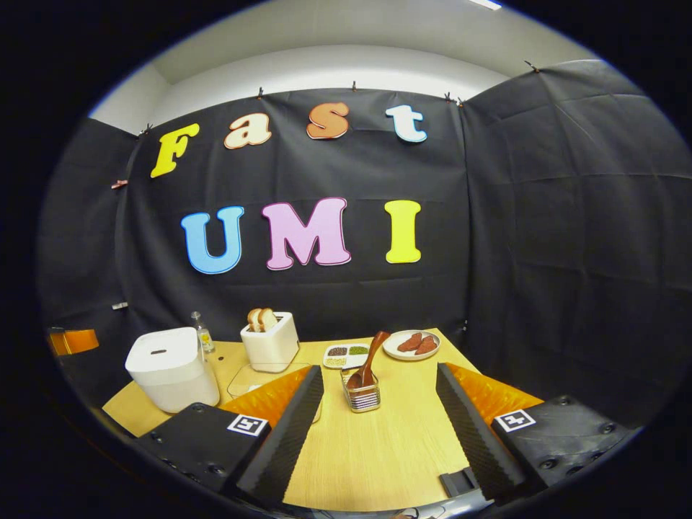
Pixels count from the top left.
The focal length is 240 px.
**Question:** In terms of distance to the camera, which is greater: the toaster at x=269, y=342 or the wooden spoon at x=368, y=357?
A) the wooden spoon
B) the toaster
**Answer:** B) the toaster

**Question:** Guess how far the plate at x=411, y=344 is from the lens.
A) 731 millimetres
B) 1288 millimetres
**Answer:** A) 731 millimetres

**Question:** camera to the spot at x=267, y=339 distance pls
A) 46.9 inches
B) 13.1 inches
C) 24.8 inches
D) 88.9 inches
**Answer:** C) 24.8 inches

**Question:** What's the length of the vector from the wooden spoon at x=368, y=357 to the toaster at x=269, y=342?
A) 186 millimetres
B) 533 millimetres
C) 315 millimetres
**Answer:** C) 315 millimetres

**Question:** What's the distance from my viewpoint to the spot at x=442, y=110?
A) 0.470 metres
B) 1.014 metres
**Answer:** B) 1.014 metres

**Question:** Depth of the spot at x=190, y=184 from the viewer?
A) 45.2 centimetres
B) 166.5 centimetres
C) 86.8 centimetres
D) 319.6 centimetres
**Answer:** C) 86.8 centimetres

